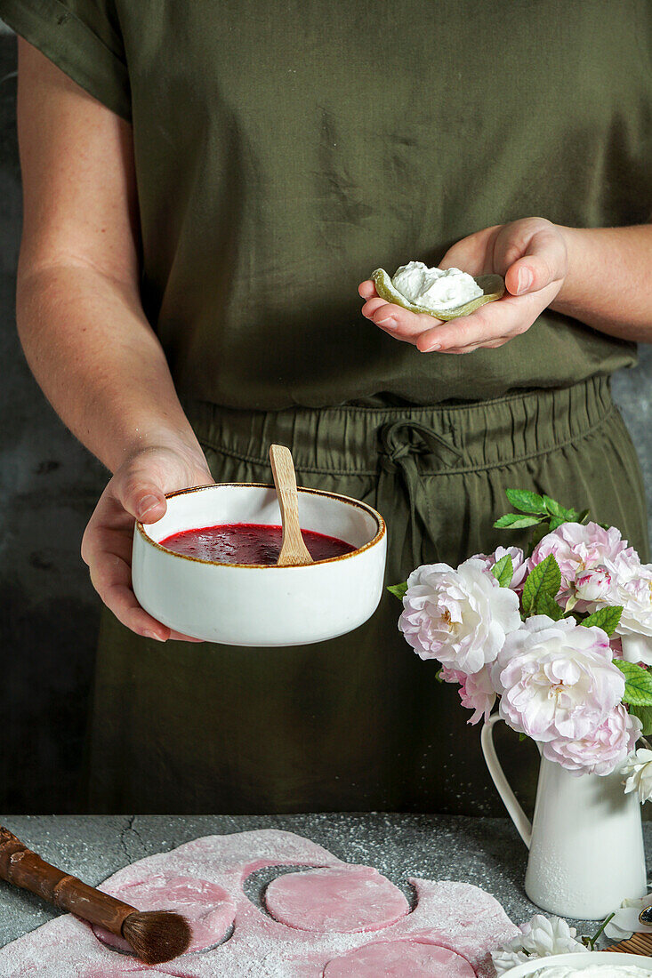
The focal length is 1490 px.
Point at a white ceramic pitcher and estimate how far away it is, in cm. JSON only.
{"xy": [576, 838], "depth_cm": 92.8}
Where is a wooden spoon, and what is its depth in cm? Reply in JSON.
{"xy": [288, 509], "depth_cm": 89.4}
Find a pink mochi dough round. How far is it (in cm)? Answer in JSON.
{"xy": [336, 900], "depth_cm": 94.2}
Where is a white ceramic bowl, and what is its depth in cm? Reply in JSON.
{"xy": [261, 585], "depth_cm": 82.2}
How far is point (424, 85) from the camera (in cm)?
108.4
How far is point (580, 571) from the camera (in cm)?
93.8
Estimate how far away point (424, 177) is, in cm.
110.0
